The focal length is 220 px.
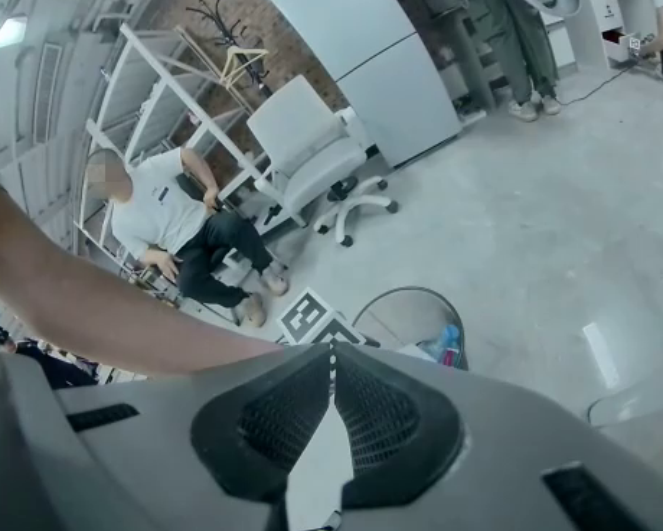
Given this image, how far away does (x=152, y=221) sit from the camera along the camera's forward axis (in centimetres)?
90.8

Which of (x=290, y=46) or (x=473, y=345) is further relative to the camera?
(x=290, y=46)

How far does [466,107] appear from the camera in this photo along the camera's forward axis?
1.208 metres

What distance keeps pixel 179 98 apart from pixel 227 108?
42.8cm

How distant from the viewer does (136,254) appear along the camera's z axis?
92.0 cm

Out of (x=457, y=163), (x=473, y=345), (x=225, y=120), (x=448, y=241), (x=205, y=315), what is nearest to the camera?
(x=473, y=345)

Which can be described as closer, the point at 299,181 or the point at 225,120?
the point at 299,181

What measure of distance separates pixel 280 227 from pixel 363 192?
0.968 metres

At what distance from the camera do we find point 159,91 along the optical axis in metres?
0.897

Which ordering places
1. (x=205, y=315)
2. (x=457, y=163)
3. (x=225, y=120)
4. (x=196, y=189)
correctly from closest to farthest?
(x=457, y=163) → (x=196, y=189) → (x=225, y=120) → (x=205, y=315)

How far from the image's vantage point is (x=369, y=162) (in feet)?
5.485

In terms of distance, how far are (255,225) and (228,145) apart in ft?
2.597

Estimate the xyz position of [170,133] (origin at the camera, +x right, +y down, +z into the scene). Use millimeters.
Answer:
(-1618, -1261, 1630)

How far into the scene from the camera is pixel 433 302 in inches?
16.55

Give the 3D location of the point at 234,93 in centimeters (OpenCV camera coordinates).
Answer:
(-80.5, -137.6, 135.5)

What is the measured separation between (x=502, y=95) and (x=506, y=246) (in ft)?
4.583

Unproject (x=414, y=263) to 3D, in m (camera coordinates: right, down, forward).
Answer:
(0.317, -0.004, 0.809)

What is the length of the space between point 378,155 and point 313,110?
0.818 m

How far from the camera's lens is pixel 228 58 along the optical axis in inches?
36.46

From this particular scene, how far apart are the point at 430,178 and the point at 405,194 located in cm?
15.9

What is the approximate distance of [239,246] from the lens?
1.026m

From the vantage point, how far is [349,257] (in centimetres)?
108.1

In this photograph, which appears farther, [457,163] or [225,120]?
[225,120]
